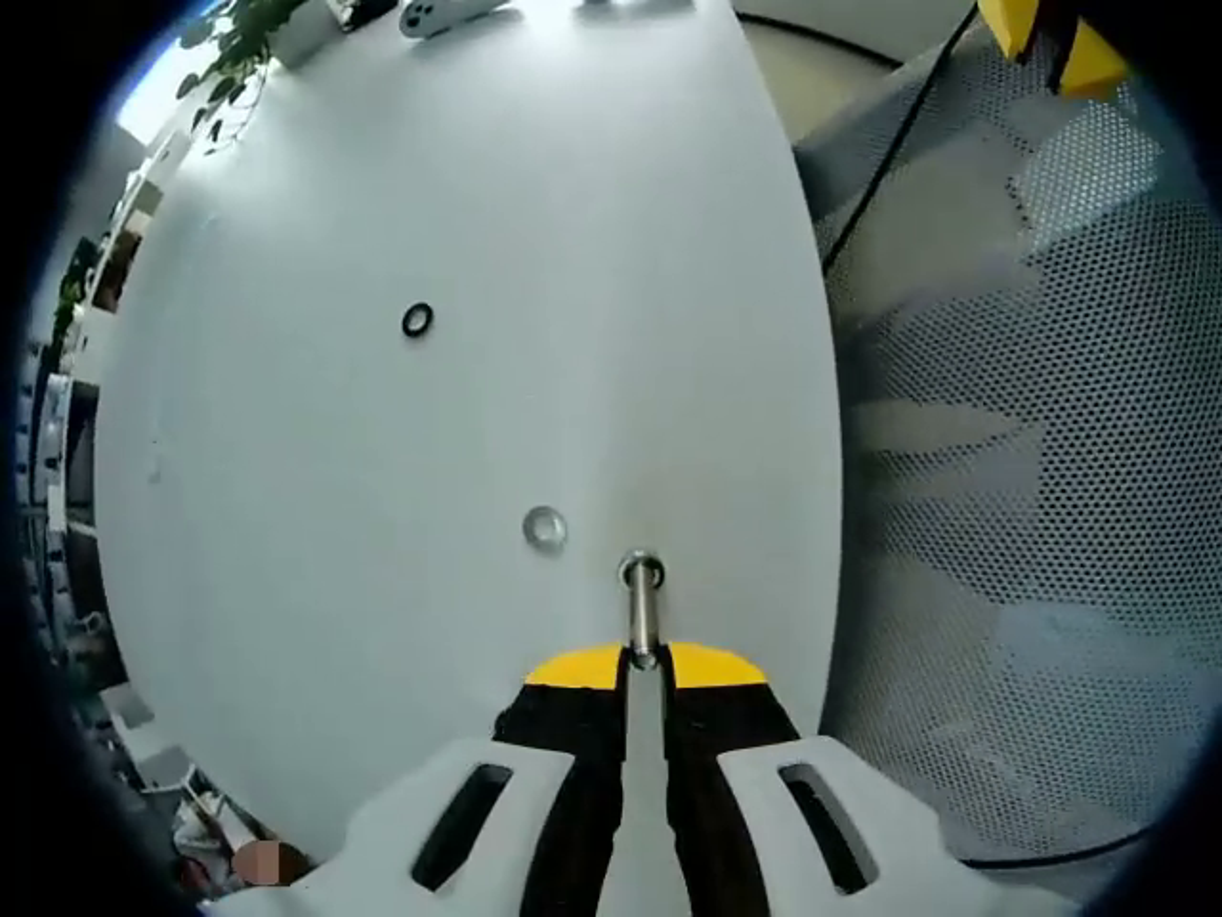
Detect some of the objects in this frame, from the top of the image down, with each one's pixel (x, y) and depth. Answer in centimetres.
black rubber ring: [417, 319], 17.9 cm
silver metal washer: [545, 528], 17.7 cm

